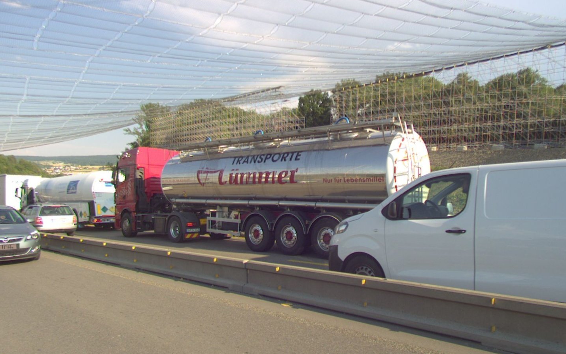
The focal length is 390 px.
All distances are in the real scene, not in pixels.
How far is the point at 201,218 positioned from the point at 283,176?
496 cm

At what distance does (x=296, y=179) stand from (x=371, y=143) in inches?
89.5

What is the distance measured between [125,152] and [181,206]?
474 centimetres

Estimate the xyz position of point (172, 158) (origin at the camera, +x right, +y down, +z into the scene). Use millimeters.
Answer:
(-4302, -674, 15593)

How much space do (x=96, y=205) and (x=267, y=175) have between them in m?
13.1

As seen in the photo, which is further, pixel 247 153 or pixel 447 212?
pixel 247 153

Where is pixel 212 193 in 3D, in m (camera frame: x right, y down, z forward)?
(-2.39, 0.54, 13.47)

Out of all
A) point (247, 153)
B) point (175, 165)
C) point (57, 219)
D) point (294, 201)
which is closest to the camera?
point (294, 201)

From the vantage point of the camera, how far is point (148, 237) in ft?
57.6

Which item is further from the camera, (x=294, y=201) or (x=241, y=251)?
(x=241, y=251)

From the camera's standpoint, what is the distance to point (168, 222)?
15132 millimetres

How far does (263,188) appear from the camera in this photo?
38.6ft

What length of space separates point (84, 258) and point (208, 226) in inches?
191

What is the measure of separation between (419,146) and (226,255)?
5.75m

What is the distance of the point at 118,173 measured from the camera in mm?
18245

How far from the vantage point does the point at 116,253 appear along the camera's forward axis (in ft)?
31.6

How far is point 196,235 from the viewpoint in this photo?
14.5 meters

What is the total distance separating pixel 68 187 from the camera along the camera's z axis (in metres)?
23.0

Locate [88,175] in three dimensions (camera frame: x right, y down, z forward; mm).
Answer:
(-10757, -60, 22238)

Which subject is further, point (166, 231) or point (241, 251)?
point (166, 231)

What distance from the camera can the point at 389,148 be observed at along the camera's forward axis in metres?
9.12

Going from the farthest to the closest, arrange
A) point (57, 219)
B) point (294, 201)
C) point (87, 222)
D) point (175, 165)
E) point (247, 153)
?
1. point (87, 222)
2. point (57, 219)
3. point (175, 165)
4. point (247, 153)
5. point (294, 201)

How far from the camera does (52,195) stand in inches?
975
